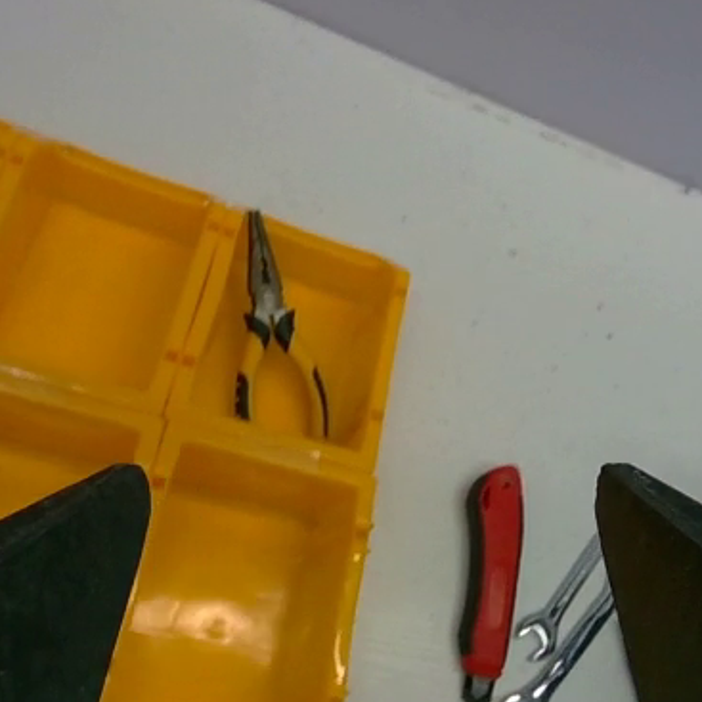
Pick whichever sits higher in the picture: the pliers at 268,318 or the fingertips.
the pliers at 268,318
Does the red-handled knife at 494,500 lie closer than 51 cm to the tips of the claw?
yes
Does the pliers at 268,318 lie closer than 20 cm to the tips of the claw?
no
